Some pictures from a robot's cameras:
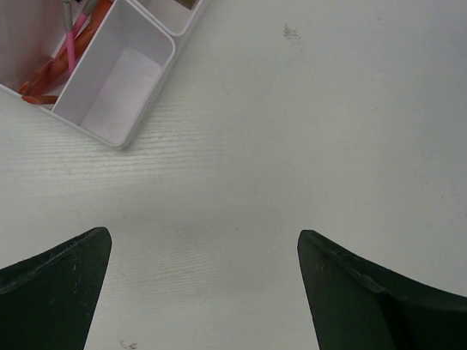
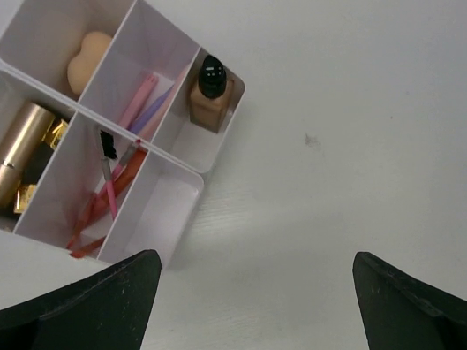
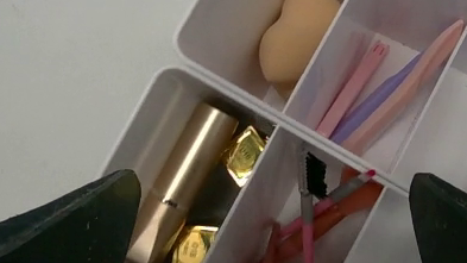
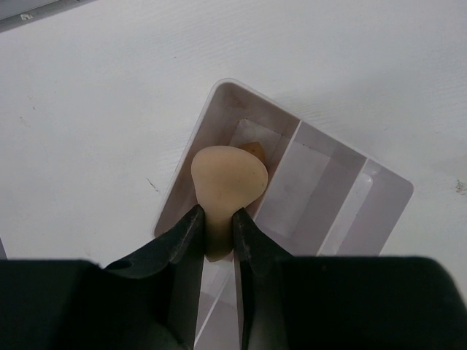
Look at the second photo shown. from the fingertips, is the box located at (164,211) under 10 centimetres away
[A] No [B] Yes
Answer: [A] No
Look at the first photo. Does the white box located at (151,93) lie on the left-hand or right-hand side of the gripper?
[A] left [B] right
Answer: [A] left
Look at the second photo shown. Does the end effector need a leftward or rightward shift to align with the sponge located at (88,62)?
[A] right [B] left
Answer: [B] left
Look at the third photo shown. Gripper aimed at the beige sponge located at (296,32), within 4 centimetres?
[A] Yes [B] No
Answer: [A] Yes
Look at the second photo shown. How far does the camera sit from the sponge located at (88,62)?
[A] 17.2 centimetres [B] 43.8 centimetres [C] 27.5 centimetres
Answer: [C] 27.5 centimetres
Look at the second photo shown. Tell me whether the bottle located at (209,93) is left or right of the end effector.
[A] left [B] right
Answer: [A] left
